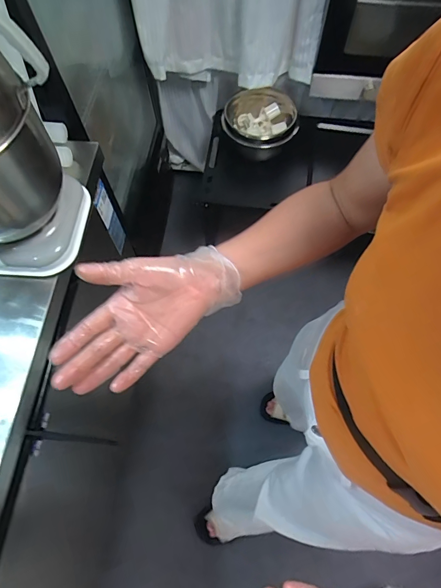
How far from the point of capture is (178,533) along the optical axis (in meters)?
1.230

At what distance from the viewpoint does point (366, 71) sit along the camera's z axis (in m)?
1.098

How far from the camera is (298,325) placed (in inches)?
58.44

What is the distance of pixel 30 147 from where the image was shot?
520mm

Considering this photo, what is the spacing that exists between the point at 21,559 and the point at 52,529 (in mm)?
105

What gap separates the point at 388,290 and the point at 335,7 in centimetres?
107.6

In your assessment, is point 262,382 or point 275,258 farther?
point 262,382

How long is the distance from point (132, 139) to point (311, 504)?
128.7 centimetres

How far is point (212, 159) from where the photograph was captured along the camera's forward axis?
134.0cm

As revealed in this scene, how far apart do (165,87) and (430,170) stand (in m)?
1.273

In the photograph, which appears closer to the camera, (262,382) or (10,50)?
(10,50)

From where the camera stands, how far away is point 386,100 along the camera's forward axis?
27.4 cm

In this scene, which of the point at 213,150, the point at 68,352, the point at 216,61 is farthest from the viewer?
the point at 213,150

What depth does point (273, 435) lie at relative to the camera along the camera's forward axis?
4.565ft

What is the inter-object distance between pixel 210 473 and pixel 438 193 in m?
1.321

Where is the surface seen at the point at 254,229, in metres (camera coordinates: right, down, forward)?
(0.039, -0.073, 0.411)

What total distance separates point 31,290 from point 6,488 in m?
0.379

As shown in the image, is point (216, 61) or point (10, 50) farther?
point (216, 61)

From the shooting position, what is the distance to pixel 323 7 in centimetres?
107.3

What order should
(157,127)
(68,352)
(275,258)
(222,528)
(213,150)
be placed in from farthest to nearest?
(157,127) > (213,150) > (222,528) > (275,258) > (68,352)

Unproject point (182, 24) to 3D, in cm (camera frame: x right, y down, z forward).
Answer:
(-11.8, -82.4, 111.6)

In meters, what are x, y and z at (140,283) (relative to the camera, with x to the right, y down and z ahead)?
(-0.074, -0.010, 0.339)

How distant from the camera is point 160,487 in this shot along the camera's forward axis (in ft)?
4.205
